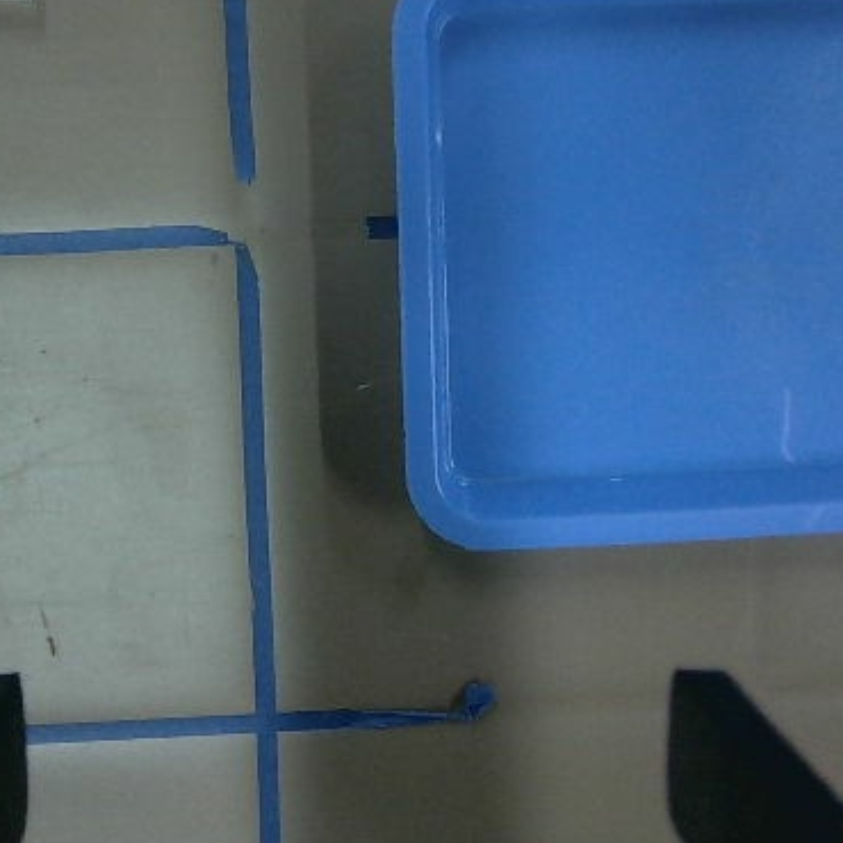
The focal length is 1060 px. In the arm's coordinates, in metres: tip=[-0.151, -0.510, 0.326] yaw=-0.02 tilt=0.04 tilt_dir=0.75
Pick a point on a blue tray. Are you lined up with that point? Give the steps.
Blue tray: at (698, 153)
Going straight down, the gripper lands at: (282, 366)
Error right in the image ≈ 0.192 m
Error up in the image ≈ 0.096 m
Image right, in the arm's axes = (cos(yaw), sin(yaw)) = (cos(-0.02), sin(-0.02)) = (1.000, -0.020)
Image up, in the arm's axes = (-sin(yaw), cos(yaw)) = (0.020, 1.000)
Move = error right · image right + error up · image up = 0.192 · (1.000, -0.020) + 0.096 · (0.020, 1.000) = (0.194, 0.092) m
Goal = tip + move = (-0.151, -0.510) + (0.194, 0.092) = (0.043, -0.418) m
Length of the move = √(0.194² + 0.092²) = 0.215 m
Lined up (within 0.02 m)? 0.215 ≥ 0.02, so no
